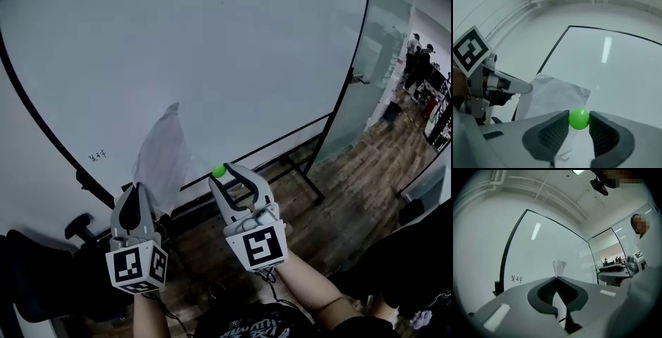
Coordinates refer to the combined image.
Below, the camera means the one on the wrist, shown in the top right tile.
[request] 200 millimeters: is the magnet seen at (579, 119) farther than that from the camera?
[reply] no
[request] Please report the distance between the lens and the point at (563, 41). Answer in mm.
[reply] 473 millimeters, roughly.
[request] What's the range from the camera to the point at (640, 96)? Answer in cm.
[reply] That's 21.3 centimeters.
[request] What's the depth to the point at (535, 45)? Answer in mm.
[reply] 1116 millimeters.
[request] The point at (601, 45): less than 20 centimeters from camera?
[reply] no
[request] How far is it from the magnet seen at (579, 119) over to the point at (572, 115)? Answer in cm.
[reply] About 1.0 centimeters, straight-line.
